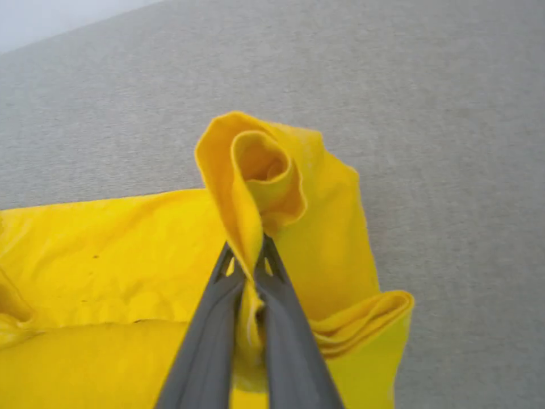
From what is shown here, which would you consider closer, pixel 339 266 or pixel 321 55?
pixel 339 266

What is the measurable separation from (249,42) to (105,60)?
0.502ft

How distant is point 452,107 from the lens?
198 mm

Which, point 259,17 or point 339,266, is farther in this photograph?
point 259,17

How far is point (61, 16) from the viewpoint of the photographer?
43.3cm

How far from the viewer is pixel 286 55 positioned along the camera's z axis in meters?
0.23

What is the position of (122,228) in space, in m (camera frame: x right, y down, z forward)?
(-0.099, 0.015, 0.176)

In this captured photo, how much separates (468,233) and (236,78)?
19.6cm

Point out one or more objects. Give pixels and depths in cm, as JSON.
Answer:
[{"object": "garment", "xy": [114, 250], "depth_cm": 17.2}]

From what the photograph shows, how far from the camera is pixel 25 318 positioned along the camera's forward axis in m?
0.16

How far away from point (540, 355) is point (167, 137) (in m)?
0.27

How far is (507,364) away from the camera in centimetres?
15.0

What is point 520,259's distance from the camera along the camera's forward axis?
0.16m

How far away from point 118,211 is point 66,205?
4.5 cm

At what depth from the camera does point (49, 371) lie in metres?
0.16

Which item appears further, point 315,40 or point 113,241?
point 315,40

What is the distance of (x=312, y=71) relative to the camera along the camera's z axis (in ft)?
0.73

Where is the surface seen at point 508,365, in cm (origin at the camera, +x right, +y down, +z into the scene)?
(12.3, 8.4, 14.9)
